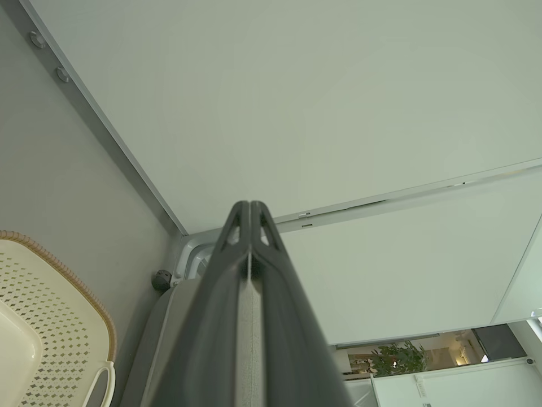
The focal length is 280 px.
<question>Taking the point at (52, 123) as the closer one, how much farther is the point at (358, 316)?</question>
<answer>76.7 centimeters.</answer>
<question>Taking the point at (253, 80) as the closer one, how much farther is the point at (519, 213)?</question>
<answer>31.7 centimeters.</answer>
<question>Taking the point at (258, 151) as the closer one, how much farther is the point at (520, 278)?</question>
<answer>44.4 centimeters.</answer>
